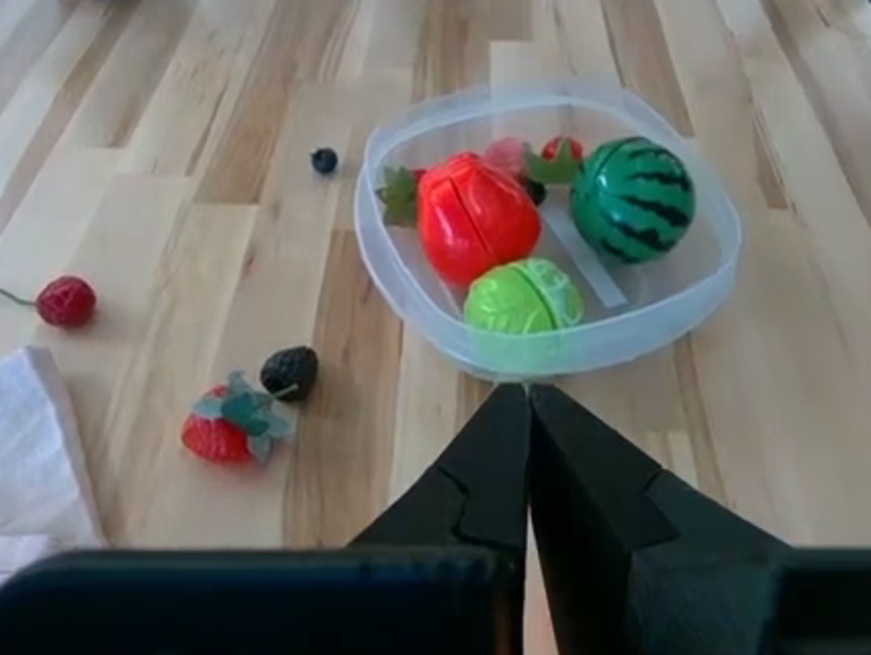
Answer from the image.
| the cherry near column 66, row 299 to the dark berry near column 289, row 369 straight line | 4.6 inches |
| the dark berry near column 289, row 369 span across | 1.0 inches |
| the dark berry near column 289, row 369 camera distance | 11.6 inches |
